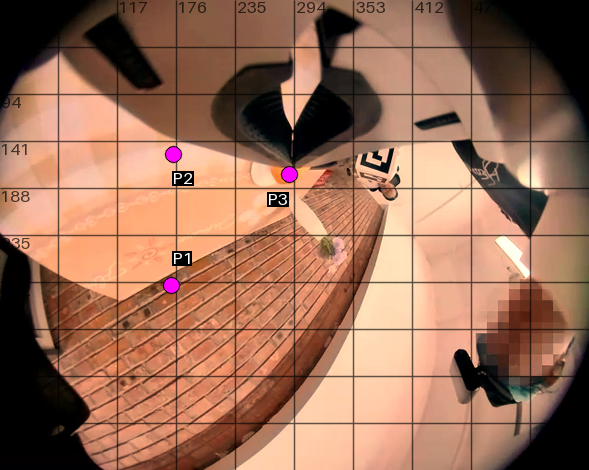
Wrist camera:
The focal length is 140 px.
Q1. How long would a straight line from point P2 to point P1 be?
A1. about 55.1 centimetres

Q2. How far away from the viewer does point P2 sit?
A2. about 13.2 centimetres

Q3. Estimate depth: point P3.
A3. about 25.9 centimetres

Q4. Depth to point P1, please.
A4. about 44.0 centimetres

